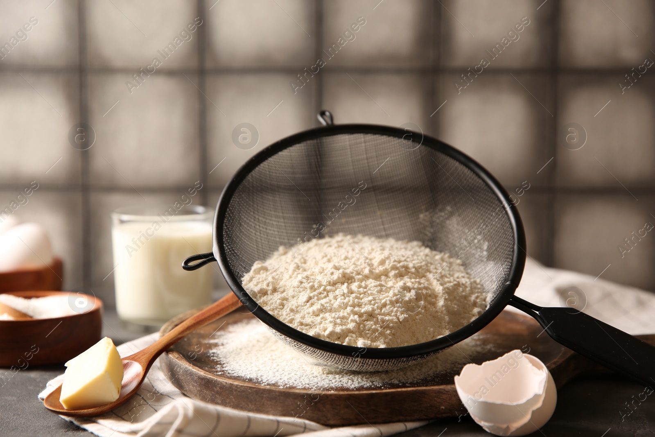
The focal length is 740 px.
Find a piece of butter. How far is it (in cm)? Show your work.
Location: (92, 376)
Endpoints: (67, 409), (115, 347)
Size in pixels = sqrt((115 - 67)**2 + (409 - 347)**2) = 78 px
Real size ~ 4.0 cm
Distance from the camera = focal length * real size / size in pixels = 740 * 4.0 / 78 = 37.9 cm
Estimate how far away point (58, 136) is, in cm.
69.6
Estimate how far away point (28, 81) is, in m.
0.690
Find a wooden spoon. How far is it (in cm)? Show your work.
Location: (147, 358)
Endpoints: (59, 413), (236, 297)
Size in pixels = sqrt((236 - 59)**2 + (413 - 297)**2) = 212 px
Real size ~ 11.9 cm
Distance from the camera = focal length * real size / size in pixels = 740 * 11.9 / 212 = 41.5 cm
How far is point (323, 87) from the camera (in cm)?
68.6
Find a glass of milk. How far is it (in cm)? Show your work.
Location: (159, 263)
Endpoints: (145, 331), (169, 205)
Size in pixels = sqrt((169 - 145)**2 + (331 - 205)**2) = 128 px
Real size ~ 9.1 cm
Distance from the camera = focal length * real size / size in pixels = 740 * 9.1 / 128 = 52.6 cm
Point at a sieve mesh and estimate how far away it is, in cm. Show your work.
Location: (364, 206)
Endpoints: (217, 211), (519, 222)
Size in pixels = sqrt((519 - 217)**2 + (222 - 211)**2) = 302 px
Real size ~ 20.6 cm
Distance from the camera = focal length * real size / size in pixels = 740 * 20.6 / 302 = 50.5 cm
